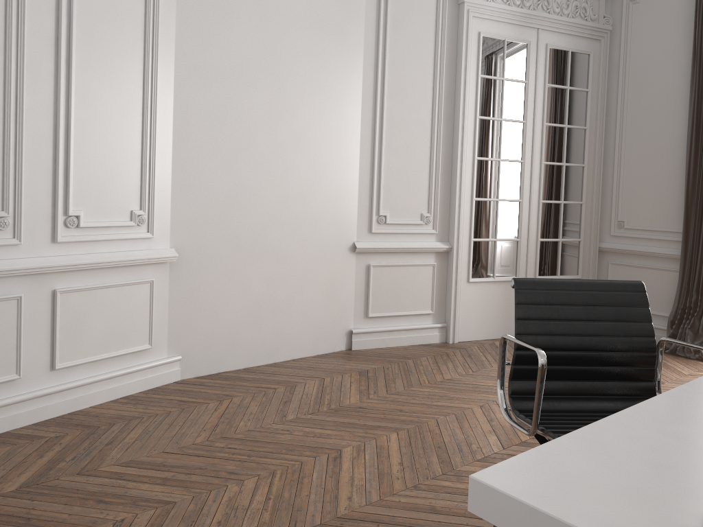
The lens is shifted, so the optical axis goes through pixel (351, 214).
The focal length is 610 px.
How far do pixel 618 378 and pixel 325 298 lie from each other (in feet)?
8.54

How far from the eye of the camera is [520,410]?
1.96m

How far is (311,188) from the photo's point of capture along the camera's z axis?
4292 millimetres

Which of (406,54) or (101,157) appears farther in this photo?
(406,54)

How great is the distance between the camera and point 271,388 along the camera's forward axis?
3.64 metres

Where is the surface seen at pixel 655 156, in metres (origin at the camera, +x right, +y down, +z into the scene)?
(2.62, -0.50, 5.21)

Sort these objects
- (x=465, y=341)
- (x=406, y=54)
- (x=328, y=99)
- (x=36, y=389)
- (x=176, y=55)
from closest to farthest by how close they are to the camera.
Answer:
(x=36, y=389) → (x=176, y=55) → (x=328, y=99) → (x=406, y=54) → (x=465, y=341)

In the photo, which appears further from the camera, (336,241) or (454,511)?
(336,241)

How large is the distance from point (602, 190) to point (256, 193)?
3.33 meters

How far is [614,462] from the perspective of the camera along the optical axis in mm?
1045

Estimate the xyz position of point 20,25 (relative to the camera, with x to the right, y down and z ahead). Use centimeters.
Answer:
(-155, -89, 285)

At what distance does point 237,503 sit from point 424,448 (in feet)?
3.14

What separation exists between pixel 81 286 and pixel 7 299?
0.38m

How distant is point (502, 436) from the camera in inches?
119

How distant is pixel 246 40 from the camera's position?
12.8 ft

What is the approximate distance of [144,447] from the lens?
2762 mm

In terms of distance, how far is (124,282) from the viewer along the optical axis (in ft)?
11.1

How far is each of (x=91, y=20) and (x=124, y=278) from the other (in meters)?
1.39

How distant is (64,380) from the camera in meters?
3.13

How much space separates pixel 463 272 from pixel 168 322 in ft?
7.85

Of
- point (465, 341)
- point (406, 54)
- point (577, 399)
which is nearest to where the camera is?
point (577, 399)

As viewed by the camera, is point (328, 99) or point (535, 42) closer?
point (328, 99)

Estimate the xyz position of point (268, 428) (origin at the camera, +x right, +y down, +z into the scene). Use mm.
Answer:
(-416, 1070, 3028)
